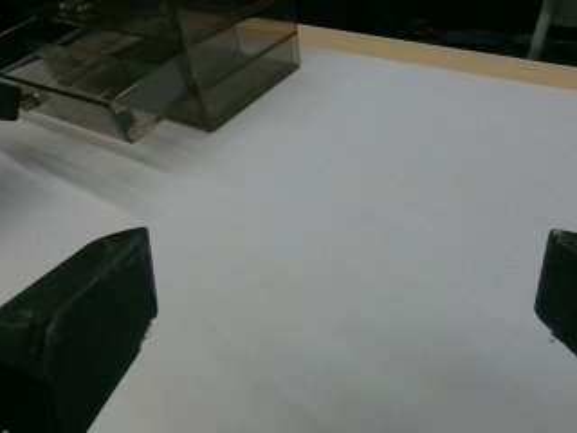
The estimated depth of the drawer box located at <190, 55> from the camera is 0.278 m.
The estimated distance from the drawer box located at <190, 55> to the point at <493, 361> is 0.261 m.
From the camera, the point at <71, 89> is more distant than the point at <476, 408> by 0.256 m.
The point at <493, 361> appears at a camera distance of 0.161 m.
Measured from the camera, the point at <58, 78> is 0.408 m away.
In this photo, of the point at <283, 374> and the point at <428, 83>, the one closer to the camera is the point at <283, 374>.
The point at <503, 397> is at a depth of 0.150 m.
